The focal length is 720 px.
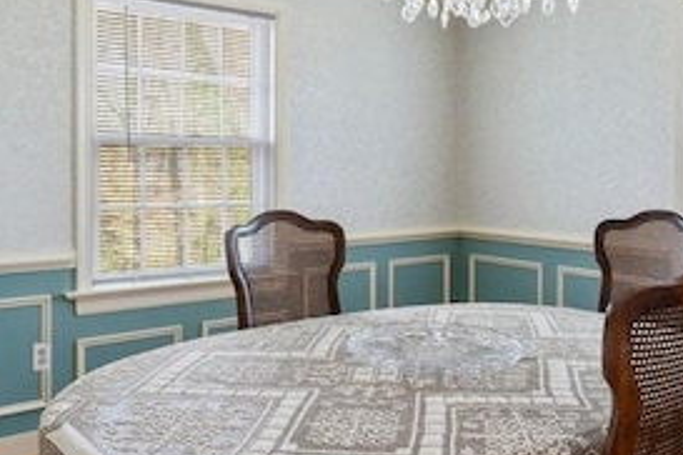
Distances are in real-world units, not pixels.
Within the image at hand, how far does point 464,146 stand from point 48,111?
98.8 inches

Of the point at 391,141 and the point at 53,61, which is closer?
the point at 53,61

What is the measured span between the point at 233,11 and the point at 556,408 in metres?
2.86

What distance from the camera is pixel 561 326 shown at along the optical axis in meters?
2.32

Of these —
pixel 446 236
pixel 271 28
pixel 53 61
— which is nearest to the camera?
pixel 53 61

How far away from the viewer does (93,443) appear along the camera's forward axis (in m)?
1.44

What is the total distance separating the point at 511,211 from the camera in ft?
14.3

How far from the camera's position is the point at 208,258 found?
12.6 ft

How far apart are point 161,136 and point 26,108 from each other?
636 mm

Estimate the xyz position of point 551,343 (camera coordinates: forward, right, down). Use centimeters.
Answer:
(210, 62, 34)

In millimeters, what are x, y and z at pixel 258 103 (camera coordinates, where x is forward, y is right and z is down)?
(3938, -436, -682)

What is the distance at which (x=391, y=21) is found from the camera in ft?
14.1

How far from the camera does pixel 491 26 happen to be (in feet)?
14.5

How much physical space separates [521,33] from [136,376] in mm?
3212

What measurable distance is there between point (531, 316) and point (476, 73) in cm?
243

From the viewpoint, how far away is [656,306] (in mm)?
1202

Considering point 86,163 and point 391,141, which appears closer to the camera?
point 86,163

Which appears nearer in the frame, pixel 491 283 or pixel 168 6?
pixel 168 6

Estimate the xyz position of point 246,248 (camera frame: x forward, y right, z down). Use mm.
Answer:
(2717, -341, 70)

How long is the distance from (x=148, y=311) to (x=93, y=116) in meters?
0.96

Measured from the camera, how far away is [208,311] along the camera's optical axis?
3.76 metres

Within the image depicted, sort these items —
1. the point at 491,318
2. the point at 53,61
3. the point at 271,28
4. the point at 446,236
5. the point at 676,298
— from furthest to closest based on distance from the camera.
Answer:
the point at 446,236, the point at 271,28, the point at 53,61, the point at 491,318, the point at 676,298

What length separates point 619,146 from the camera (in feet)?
12.2
